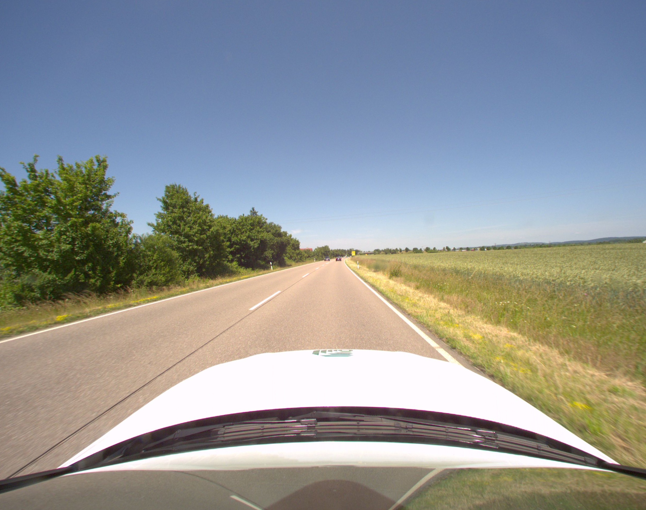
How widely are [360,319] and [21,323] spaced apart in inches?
377

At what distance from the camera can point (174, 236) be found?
741 inches

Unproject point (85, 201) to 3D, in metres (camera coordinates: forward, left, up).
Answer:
(12.26, 11.37, 2.53)

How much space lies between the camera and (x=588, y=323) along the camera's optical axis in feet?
17.6

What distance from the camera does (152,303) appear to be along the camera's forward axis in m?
9.05

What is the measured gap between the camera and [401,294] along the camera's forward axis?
9.61 metres

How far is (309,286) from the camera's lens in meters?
13.1

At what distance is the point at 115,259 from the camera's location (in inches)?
491

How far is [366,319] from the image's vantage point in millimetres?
5943

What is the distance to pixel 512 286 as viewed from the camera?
10.4 metres

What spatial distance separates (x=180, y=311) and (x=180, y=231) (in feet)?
45.1

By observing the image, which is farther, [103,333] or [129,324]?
[129,324]

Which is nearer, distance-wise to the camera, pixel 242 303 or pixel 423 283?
pixel 242 303

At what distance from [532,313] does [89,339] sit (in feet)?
31.5

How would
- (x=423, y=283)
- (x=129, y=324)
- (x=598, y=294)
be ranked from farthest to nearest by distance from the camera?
(x=423, y=283) > (x=598, y=294) > (x=129, y=324)

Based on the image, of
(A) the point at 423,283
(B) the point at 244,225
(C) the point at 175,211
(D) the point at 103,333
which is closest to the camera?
(D) the point at 103,333

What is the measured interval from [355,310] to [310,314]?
1.32 meters

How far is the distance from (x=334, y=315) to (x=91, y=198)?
44.3 feet

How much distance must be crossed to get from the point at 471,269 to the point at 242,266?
79.0 ft

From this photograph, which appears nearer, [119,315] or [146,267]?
[119,315]

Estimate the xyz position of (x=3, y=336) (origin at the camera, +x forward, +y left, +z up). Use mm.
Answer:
(5309, 6566, -1659)

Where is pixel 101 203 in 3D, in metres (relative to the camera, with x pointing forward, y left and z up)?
(12.80, 11.07, 2.56)

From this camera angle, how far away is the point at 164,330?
5452 mm
